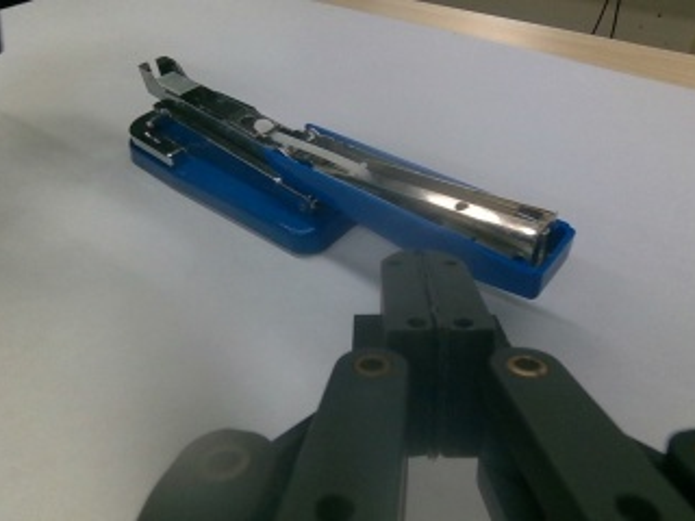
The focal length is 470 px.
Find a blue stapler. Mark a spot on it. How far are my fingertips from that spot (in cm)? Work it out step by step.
Where the fingertips would meet: pixel (414, 287), depth ~ 11.2 cm
Blue stapler: pixel (302, 183), depth ~ 17.7 cm
Ahead = object depth - fingertip depth = 17.7 - 11.2 = 6.5 cm
Right of the fingertips ~ -3.7 cm
Down from the fingertips ~ -3.5 cm
Straight-line distance = sqrt(ahead**2 + right**2 + down**2) = sqrt(6.5**2 + (-3.7)**2 + (-3.5)**2) = 8.3 cm
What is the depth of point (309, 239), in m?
0.180
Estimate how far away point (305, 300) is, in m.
0.168
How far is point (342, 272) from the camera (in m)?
0.177
